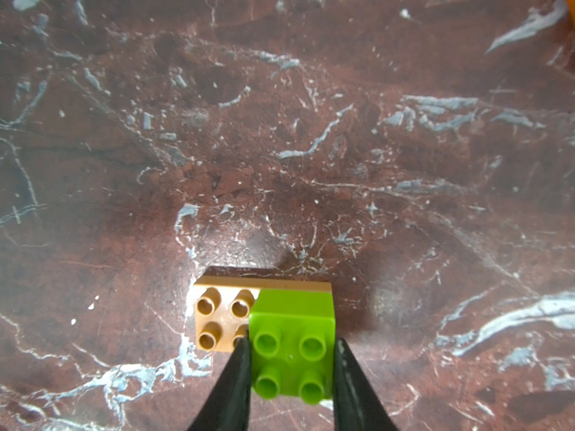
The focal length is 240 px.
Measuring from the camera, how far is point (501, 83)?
0.093m

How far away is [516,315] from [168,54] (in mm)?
189

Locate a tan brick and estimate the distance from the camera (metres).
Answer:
(220,316), 0.110 metres

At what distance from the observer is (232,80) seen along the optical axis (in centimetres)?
10.6

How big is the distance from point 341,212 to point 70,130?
0.445 ft

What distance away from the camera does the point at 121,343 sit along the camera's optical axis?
0.135 metres

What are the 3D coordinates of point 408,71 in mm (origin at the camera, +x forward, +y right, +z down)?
(97, 49, -54)

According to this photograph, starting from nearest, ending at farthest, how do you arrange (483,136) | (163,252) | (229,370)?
(229,370), (483,136), (163,252)

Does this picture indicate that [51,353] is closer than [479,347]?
No

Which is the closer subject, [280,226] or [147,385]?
[280,226]

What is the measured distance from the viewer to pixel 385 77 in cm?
9.8

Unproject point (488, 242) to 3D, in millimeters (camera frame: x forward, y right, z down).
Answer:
(104, 87, 11)

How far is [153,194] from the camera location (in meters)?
0.119

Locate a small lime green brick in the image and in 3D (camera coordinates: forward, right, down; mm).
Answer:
(292, 316), at (88, 2, 34)

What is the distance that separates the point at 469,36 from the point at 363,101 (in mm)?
45

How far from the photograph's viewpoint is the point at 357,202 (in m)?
0.108

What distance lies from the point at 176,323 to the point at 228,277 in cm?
4.2

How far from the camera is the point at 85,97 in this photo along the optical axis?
115 millimetres

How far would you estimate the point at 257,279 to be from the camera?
0.113m
